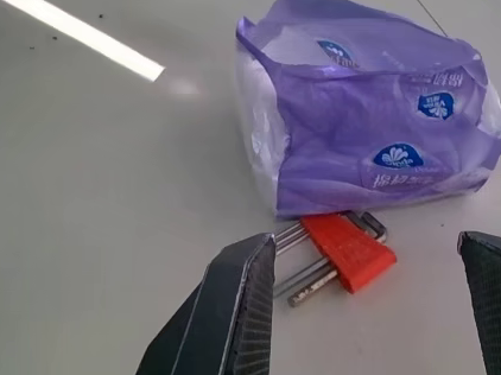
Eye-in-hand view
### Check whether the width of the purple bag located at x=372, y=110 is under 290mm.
Yep

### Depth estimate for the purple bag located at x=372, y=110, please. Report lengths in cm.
23.1cm

